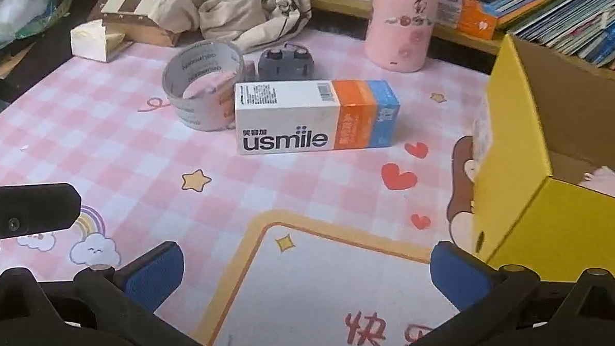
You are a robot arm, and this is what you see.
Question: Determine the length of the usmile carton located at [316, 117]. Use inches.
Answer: Maybe 5.7 inches.

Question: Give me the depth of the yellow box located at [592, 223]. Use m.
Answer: Estimated at 0.186 metres.

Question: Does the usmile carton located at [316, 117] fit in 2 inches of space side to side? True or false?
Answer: false

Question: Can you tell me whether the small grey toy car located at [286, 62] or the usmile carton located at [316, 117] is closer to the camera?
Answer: The usmile carton is closest.

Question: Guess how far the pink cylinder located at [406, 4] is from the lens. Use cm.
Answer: I'd estimate 42.2 centimetres.

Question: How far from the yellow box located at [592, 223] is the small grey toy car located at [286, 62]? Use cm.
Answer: Roughly 33.3 centimetres in a straight line.

